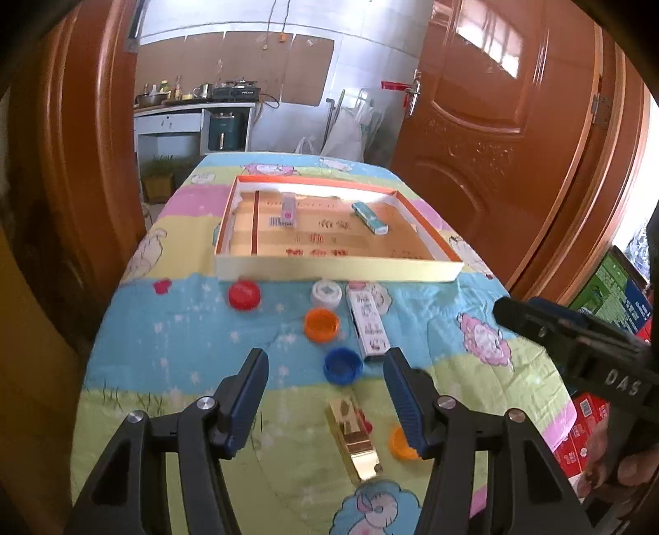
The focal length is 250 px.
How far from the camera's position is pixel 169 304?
20.2 cm

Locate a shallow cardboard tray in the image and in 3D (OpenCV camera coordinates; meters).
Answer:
(330, 270), at (0.003, -0.018, 0.258)

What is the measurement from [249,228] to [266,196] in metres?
0.112

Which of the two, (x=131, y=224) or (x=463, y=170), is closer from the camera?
(x=131, y=224)

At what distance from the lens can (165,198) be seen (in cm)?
153.0

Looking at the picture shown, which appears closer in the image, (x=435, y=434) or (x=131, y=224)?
(x=435, y=434)

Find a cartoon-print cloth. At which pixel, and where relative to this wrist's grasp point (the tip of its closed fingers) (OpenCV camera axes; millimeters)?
[206,329], offset (-102, 1, 64)

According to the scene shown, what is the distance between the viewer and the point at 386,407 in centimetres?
17.8

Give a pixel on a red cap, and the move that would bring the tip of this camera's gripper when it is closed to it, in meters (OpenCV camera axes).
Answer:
(244, 294), offset (-0.075, -0.028, 0.089)

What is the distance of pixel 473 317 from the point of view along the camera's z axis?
0.274m

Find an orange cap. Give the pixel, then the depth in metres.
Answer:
(321, 325), 0.217 metres

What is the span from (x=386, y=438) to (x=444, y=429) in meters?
0.114

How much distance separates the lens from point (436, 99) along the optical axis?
0.725 metres

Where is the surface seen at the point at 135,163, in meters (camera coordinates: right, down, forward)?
(-0.240, -0.155, 0.218)

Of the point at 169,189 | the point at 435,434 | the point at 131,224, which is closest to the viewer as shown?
the point at 435,434

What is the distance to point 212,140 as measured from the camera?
1.411m

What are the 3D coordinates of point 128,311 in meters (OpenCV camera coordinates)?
(-0.187, 0.022, 0.182)

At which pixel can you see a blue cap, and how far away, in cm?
(342,365), 19.6 cm

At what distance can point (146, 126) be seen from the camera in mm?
1094

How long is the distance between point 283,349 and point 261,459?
0.302ft

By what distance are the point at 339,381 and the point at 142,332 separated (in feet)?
0.562

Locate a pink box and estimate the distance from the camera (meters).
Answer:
(288,208), 0.322 meters

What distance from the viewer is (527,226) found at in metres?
0.490
